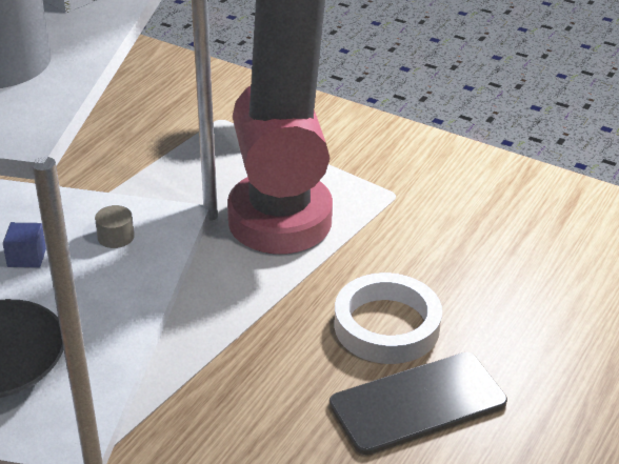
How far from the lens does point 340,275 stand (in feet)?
3.753

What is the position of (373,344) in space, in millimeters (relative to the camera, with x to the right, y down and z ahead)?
(59, 104, 1034)

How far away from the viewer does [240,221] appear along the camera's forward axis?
3.793 ft

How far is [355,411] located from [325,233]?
0.817 ft

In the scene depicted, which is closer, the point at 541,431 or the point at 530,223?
the point at 541,431

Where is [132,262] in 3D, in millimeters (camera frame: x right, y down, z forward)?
(-180, 31, 1129)

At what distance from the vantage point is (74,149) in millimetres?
1314

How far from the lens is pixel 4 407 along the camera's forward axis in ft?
3.196

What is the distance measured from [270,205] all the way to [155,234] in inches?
4.92

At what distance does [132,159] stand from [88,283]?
0.239 metres

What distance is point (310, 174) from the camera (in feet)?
3.655

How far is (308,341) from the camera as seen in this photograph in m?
1.068

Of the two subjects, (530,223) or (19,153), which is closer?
(19,153)

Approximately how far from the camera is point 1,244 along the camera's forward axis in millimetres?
1149

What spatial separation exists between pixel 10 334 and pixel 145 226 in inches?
7.92

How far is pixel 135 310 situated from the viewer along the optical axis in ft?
3.521
